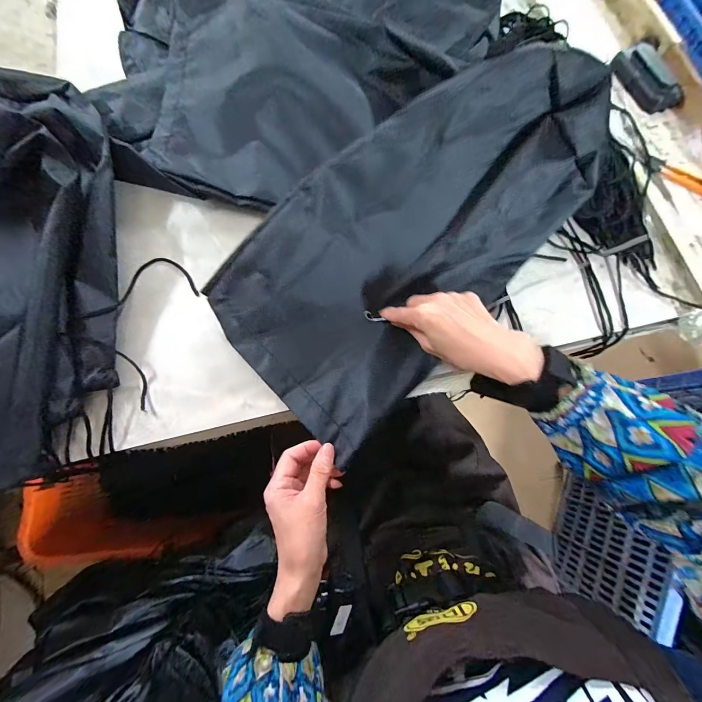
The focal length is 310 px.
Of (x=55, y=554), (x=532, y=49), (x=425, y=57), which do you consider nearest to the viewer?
(x=532, y=49)

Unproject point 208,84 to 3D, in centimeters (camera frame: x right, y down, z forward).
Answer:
(-18.7, -35.1, 40.6)

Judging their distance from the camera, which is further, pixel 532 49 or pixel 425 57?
pixel 425 57

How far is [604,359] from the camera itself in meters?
1.145

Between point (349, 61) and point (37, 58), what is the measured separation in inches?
21.57

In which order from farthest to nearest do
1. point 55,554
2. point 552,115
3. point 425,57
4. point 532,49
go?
1. point 55,554
2. point 425,57
3. point 552,115
4. point 532,49

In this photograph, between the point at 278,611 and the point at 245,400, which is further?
the point at 245,400

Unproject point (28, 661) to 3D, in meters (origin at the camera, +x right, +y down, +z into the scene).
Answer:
(-0.541, 0.520, 0.517)

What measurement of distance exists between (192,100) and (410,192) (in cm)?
32.8

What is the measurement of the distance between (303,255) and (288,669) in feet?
1.252

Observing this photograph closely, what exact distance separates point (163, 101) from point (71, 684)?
89.0cm

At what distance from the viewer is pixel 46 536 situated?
0.691m

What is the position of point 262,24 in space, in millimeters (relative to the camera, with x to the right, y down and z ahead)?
(-115, -427, 404)

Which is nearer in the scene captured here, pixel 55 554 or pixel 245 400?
pixel 245 400

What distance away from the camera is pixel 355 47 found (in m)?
0.396

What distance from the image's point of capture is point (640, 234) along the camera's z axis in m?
0.400

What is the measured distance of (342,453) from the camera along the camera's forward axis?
329 millimetres

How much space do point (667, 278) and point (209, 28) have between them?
2.208ft

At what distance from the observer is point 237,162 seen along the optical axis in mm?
407

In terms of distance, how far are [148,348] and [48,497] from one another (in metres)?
0.663

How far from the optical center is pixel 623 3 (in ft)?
1.562

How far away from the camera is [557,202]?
1.083 ft

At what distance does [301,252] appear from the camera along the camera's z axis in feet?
1.116
